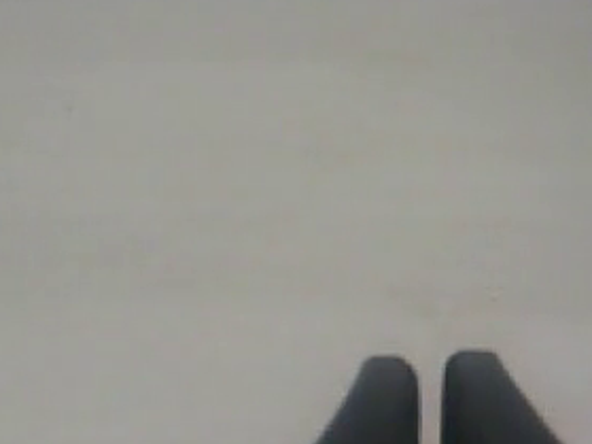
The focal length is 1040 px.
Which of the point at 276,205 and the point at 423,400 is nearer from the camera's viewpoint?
the point at 423,400

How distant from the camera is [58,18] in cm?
55.8

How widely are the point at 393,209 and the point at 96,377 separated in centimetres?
12.6

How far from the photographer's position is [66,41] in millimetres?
533

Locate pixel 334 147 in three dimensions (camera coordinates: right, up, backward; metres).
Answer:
(0.016, 0.031, -0.433)

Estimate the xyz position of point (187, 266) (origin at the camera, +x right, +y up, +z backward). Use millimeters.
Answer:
(-37, -15, -371)

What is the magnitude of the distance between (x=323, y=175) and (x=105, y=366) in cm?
12.5

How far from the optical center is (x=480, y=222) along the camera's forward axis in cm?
38.1

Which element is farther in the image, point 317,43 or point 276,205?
point 317,43

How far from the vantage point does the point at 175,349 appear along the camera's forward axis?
0.335 metres

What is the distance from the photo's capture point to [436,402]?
0.102 m

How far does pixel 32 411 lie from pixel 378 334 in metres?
0.104

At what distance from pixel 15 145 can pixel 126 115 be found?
1.84 inches

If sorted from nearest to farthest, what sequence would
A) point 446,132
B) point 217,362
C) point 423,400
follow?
point 423,400 → point 217,362 → point 446,132

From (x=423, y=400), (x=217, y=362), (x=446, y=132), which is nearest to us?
(x=423, y=400)

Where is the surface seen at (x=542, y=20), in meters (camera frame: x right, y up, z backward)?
(0.127, 0.105, -0.528)

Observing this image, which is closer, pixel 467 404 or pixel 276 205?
pixel 467 404

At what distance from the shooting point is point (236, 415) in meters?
0.309

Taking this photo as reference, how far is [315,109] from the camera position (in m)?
0.462

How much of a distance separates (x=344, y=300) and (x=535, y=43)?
21.9 centimetres

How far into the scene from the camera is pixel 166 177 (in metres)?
0.421

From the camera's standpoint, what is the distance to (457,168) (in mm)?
413

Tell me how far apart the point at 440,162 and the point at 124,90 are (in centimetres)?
15.6
